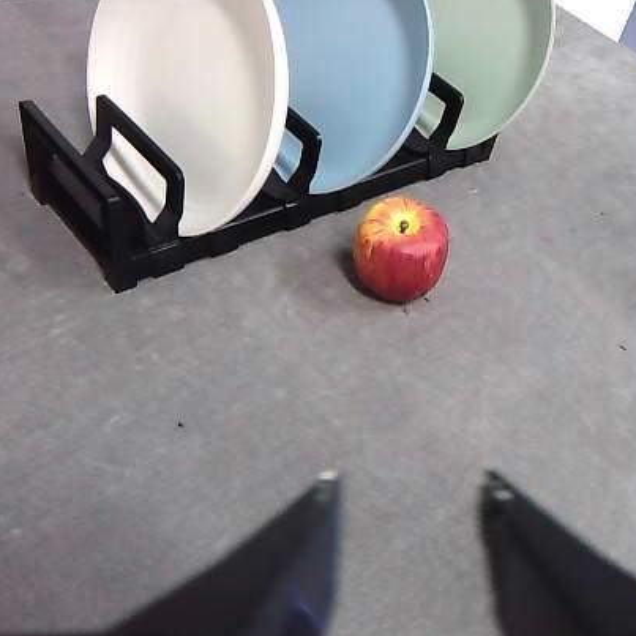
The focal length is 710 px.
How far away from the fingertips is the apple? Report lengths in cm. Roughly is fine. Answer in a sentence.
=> The distance separating the apple from the fingertips is 40 centimetres.
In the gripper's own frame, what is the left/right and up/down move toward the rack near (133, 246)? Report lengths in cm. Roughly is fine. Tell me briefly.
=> Move 19 centimetres left and 3 centimetres down.
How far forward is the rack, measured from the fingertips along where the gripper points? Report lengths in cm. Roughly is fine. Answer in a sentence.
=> In the pointing direction, the distance still to close between the jaws and the rack is 37 centimetres.
